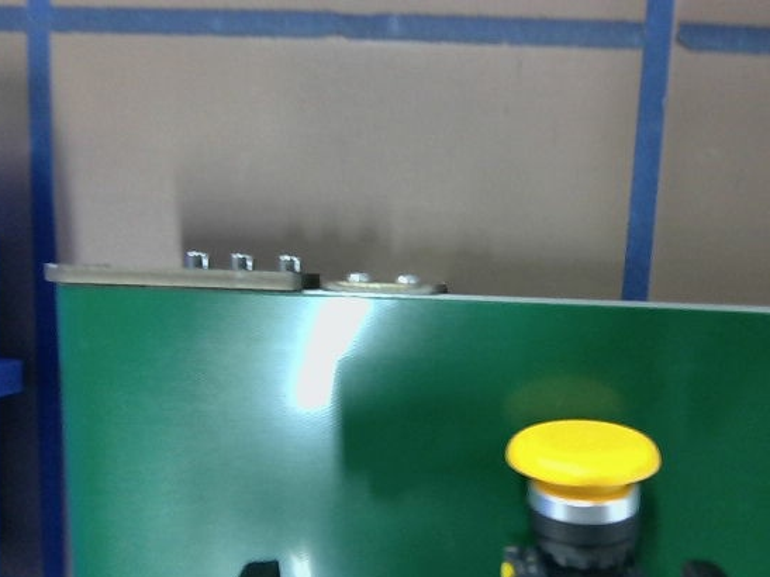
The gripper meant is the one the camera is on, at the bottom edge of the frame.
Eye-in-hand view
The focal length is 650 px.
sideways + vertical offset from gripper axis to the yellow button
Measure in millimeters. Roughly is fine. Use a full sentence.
In the plane perpendicular to the gripper's axis, the tool must move to align with the yellow button by 30 millimeters right and 23 millimeters up.
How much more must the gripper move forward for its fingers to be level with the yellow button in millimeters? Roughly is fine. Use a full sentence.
Along where the gripper points, the separation between its tips and the yellow button is 21 millimeters.
